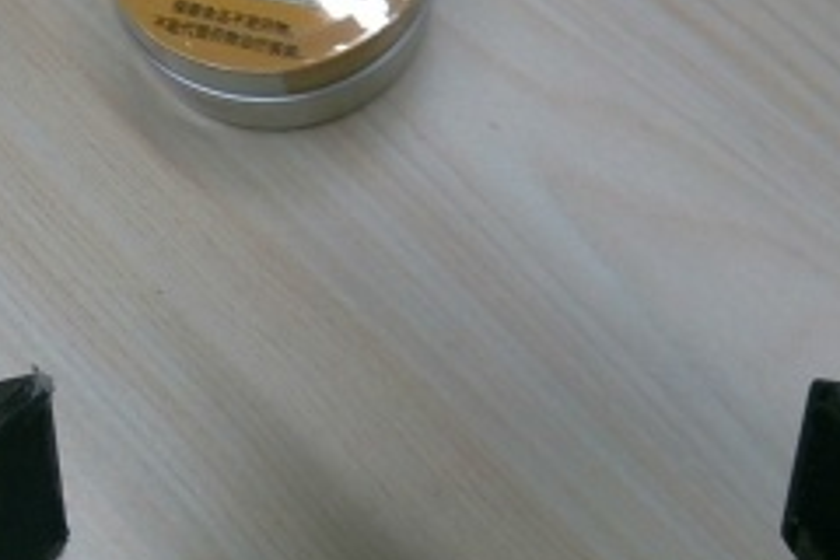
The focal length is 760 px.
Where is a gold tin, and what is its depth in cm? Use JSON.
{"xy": [271, 19], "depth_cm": 14.8}
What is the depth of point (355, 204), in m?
0.163
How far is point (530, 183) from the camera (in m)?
0.164
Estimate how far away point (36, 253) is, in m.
0.161
